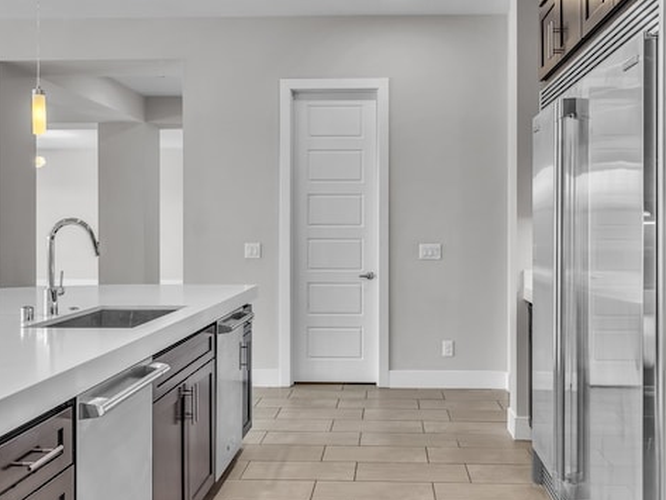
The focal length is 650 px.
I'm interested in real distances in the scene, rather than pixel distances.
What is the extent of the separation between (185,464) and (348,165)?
10.4 feet

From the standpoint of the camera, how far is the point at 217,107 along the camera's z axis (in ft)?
16.7

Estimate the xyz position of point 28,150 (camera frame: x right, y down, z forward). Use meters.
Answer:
(-2.59, -0.85, 5.64)

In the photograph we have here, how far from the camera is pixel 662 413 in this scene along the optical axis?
1632 millimetres

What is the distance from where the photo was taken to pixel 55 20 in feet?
16.8

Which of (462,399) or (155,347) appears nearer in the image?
(155,347)

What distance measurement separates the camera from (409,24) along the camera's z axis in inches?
196

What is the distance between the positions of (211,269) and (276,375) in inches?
38.2

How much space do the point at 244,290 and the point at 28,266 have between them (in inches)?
118

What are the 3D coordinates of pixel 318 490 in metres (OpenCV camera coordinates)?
(-0.06, 1.12, 3.02)

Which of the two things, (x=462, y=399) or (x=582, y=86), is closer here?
(x=582, y=86)

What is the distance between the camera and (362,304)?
5.15 m

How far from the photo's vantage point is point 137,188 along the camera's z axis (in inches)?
320

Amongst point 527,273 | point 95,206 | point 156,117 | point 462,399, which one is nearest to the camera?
point 527,273

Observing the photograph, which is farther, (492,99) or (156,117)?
(156,117)

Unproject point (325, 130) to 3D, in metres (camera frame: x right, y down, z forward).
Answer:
(-0.05, -0.94, 5.13)

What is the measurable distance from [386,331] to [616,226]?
10.6 feet

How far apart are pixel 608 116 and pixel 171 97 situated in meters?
6.92

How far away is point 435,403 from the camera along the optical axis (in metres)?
4.56

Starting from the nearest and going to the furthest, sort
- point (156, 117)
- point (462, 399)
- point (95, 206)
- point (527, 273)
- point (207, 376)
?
point (207, 376), point (527, 273), point (462, 399), point (156, 117), point (95, 206)

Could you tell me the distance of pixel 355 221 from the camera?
5.14 metres

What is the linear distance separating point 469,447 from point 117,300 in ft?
6.74

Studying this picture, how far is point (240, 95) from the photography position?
16.6 ft
